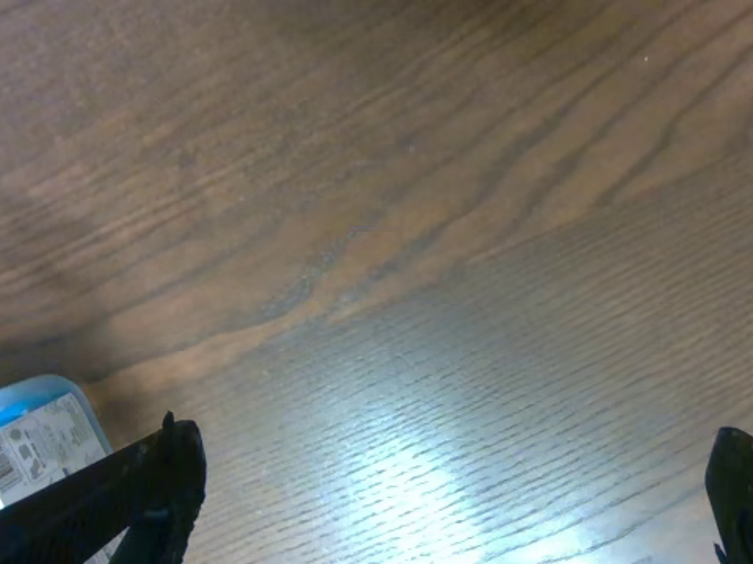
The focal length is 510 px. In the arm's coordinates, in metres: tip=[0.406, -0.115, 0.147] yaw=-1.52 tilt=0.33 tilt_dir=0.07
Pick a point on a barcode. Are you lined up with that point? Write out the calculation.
Barcode: at (5, 475)
Spot straight below the gripper: (458, 318)
Gap right in the picture ≈ -0.185 m
Gap up in the picture ≈ -0.058 m
Picture right, in the arm's axes = (cos(yaw), sin(yaw)) = (cos(-1.52), sin(-1.52)) = (0.051, -0.999)
Picture up, in the arm's axes = (-sin(yaw), cos(yaw)) = (0.999, 0.051)
Move = gap right × picture right + gap up × picture up = -0.185 × (0.051, -0.999) + (-0.058) × (0.999, 0.051) = (-0.067, 0.182) m
Goal = tip + move = (0.406, -0.115) + (-0.067, 0.182) = (0.339, 0.067) m
Distance to move = √((-0.067)² + 0.182²) = 0.194 m
Lined up (within 0.02 m)? 0.194 ≥ 0.02, so no
